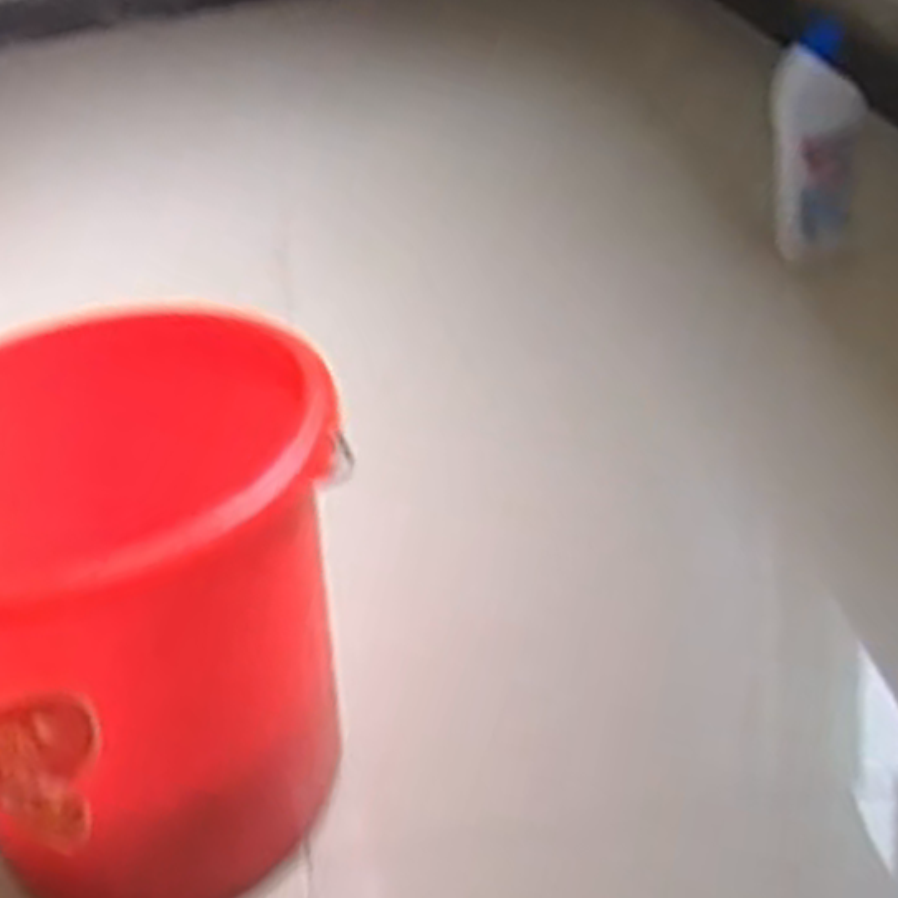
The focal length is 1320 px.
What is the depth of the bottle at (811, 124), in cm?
134.7
